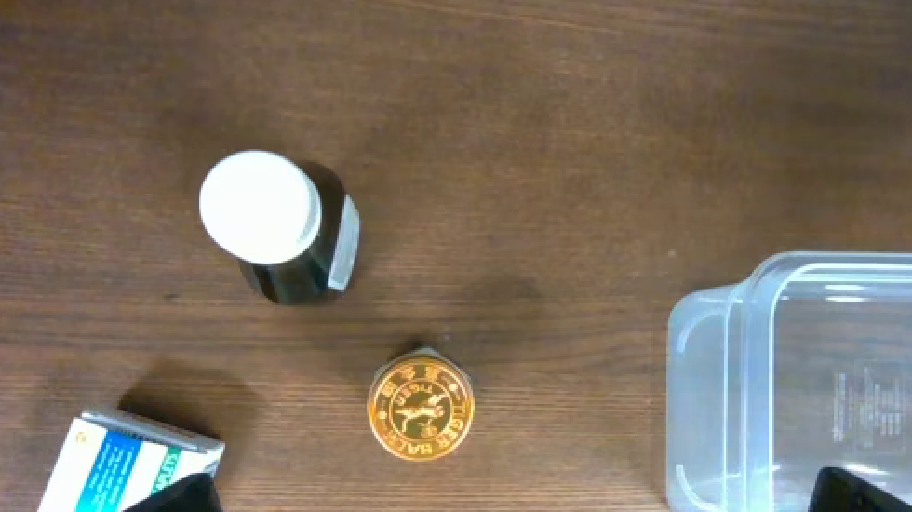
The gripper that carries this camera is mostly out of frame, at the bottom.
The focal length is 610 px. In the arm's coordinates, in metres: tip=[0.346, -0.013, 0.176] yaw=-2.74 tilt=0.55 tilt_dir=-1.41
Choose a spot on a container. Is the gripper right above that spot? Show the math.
Container: pixel (905, 367)
Going straight down, the gripper lands at: (465, 407)
Offset right in the image ≈ 0.236 m
Offset up in the image ≈ 0.014 m
Image right, in the arm's axes = (cos(yaw), sin(yaw)) = (cos(-2.74), sin(-2.74)) = (-0.920, -0.391)
Image up, in the arm's axes = (-sin(yaw), cos(yaw)) = (0.391, -0.920)
Move = offset right × image right + offset up × image up = 0.236 × (-0.920, -0.391) + 0.014 × (0.391, -0.920) = (-0.212, -0.105) m
Goal = tip + move = (0.346, -0.013) + (-0.212, -0.105) = (0.134, -0.118) m
Length of the move = √((-0.212)² + (-0.105)²) = 0.237 m
Lined up (within 0.02 m)? 0.237 ≥ 0.02, so no
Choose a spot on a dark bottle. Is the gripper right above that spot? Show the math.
Dark bottle: pixel (278, 207)
Going straight down, the gripper lands at: (465, 407)
Offset right in the image ≈ -0.055 m
Offset up in the image ≈ 0.062 m
Image right, in the arm's axes = (cos(yaw), sin(yaw)) = (cos(-2.74), sin(-2.74)) = (-0.920, -0.391)
Image up, in the arm's axes = (-sin(yaw), cos(yaw)) = (0.391, -0.920)
Move = offset right × image right + offset up × image up = -0.055 × (-0.920, -0.391) + 0.062 × (0.391, -0.920) = (0.075, -0.036) m
Goal = tip + move = (0.346, -0.013) + (0.075, -0.036) = (0.421, -0.049) m
Length of the move = √(0.075² + (-0.036)²) = 0.083 m
Lined up (within 0.02 m)? 0.083 ≥ 0.02, so no
